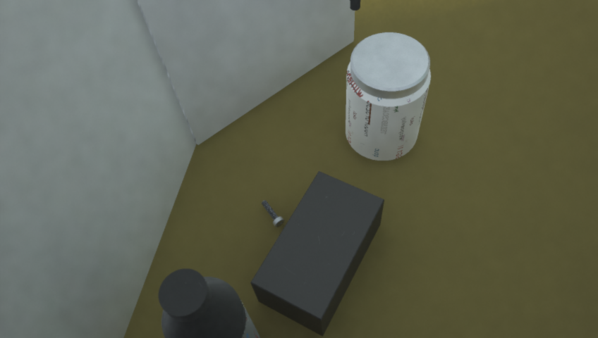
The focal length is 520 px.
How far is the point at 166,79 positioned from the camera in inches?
19.10

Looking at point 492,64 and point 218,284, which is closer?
point 218,284

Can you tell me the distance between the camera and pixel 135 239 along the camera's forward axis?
47.2cm

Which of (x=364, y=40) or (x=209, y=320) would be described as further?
(x=364, y=40)

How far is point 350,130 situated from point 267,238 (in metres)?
0.14

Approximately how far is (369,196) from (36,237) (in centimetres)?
27.4

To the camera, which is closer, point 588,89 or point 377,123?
point 377,123

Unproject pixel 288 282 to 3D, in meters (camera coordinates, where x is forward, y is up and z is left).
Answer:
(0.437, -0.096, 0.009)

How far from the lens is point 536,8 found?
664 millimetres

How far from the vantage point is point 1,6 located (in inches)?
10.85

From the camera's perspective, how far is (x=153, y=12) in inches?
16.68

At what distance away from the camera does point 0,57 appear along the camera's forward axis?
28.0 centimetres

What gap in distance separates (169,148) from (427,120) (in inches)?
11.19

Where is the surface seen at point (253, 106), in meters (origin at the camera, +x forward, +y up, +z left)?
(0.602, 0.073, 0.053)

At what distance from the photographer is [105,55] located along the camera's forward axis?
14.95 inches

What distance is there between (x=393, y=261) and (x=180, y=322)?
23.9 centimetres

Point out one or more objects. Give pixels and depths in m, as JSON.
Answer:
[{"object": "box", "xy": [319, 252], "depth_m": 0.449}, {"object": "jar", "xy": [386, 95], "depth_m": 0.465}, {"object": "bottle", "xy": [202, 308], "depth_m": 0.315}, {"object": "bolt", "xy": [273, 215], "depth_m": 0.524}]

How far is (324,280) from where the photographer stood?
0.44 m
